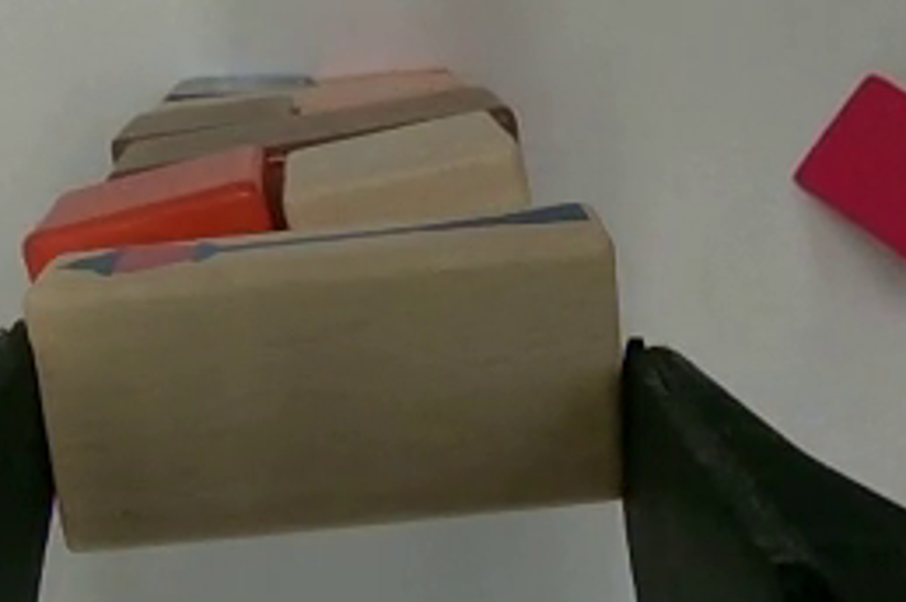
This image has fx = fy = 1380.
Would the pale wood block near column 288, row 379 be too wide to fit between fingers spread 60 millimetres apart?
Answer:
No
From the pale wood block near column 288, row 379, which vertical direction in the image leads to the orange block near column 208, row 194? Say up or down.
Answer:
Up
